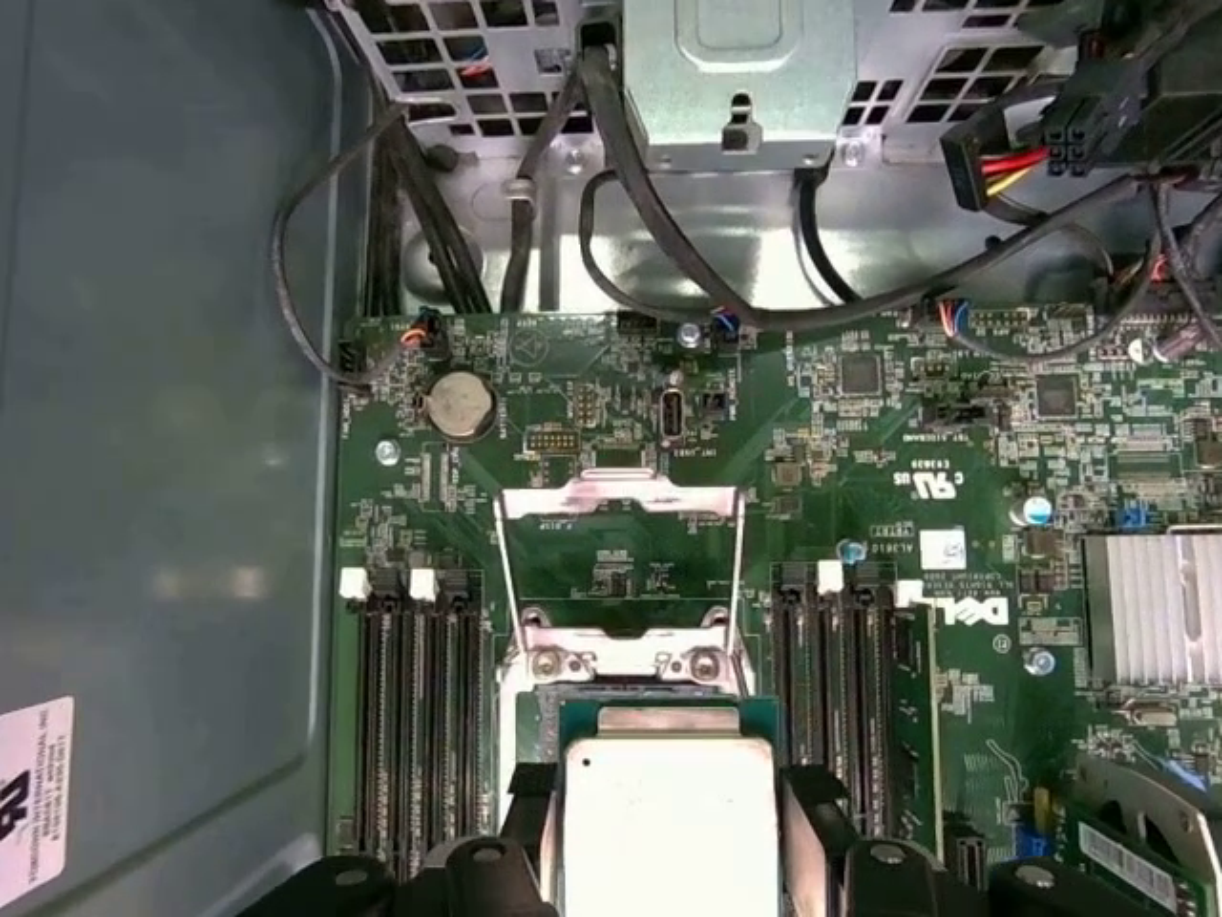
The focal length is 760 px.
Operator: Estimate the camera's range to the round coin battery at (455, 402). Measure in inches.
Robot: 9.1
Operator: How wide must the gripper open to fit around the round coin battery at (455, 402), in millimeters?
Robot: 23
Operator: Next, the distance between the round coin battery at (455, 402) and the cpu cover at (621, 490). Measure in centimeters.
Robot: 5.8
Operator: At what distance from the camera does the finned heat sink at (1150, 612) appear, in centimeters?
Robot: 20.8
